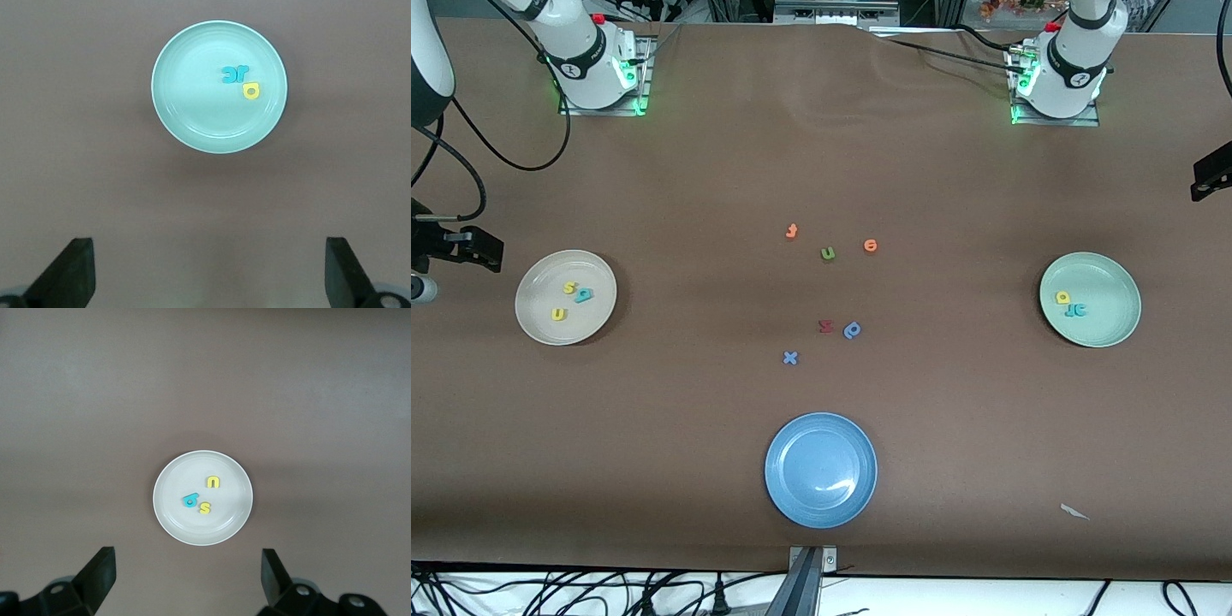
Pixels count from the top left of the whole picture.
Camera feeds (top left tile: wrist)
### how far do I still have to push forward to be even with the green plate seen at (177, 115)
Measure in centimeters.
The green plate seen at (177, 115) is 43.4 centimeters ahead.

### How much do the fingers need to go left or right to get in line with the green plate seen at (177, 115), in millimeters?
I'd say 79 millimeters left.

